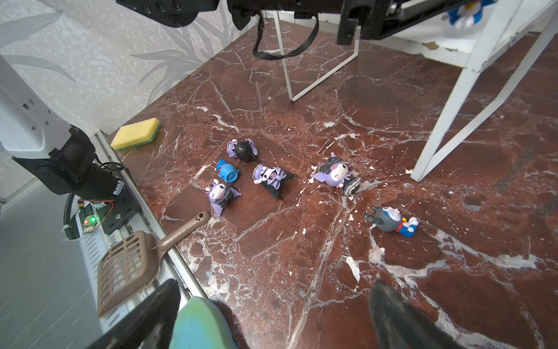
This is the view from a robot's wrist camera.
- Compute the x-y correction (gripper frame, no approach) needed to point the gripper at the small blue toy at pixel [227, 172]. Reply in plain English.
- To line the gripper up with the small blue toy at pixel [227, 172] in its own frame, it should move 7.5 centimetres left and 6.4 centimetres down.
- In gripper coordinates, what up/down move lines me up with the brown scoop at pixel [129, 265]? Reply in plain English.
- The up/down move of the end effector in its own frame that lines it up with the brown scoop at pixel [129, 265] is 15.7 centimetres down.
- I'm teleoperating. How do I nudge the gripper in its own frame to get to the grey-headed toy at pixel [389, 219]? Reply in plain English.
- The hand-frame displacement from the fingertips to the grey-headed toy at pixel [389, 219] is 14.3 centimetres right, 6.1 centimetres down and 12.4 centimetres forward.
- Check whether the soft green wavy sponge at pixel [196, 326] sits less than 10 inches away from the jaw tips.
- Yes.
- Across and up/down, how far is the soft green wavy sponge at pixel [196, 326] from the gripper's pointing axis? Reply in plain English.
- Aligning the claw with the soft green wavy sponge at pixel [196, 326] in the gripper's own frame takes 8.3 centimetres left and 15.3 centimetres down.
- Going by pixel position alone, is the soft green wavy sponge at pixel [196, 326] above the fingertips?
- No.
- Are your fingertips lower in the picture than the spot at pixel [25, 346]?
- No.
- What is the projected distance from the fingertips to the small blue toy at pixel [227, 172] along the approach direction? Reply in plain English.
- The along-axis distance from the fingertips to the small blue toy at pixel [227, 172] works out to 25.2 centimetres.
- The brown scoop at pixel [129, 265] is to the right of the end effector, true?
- No.
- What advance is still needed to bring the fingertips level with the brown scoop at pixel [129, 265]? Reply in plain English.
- Measured along the approach axis, the fingertips are short of the brown scoop at pixel [129, 265] by 14.7 centimetres.
